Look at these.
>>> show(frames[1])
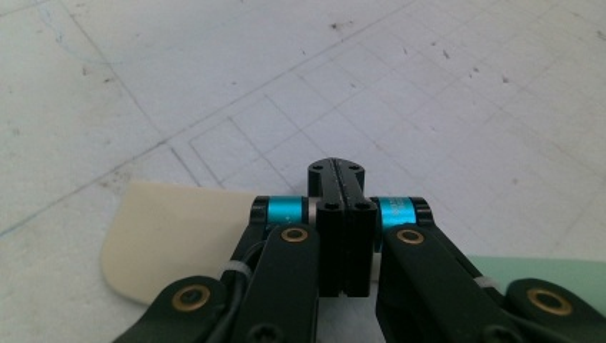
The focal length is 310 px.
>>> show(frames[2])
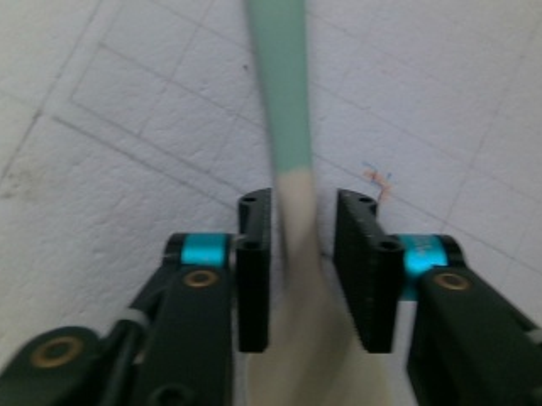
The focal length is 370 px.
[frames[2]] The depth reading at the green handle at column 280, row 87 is 0.112m.
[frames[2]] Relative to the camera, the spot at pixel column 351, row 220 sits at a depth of 0.085m.
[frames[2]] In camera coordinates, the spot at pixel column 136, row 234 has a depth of 0.109m.
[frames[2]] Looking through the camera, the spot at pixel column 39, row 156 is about 0.109m away.
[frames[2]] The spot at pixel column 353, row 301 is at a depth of 0.083m.
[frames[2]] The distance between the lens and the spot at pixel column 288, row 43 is 0.113m.
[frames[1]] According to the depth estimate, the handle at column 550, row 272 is 0.103m from the camera.
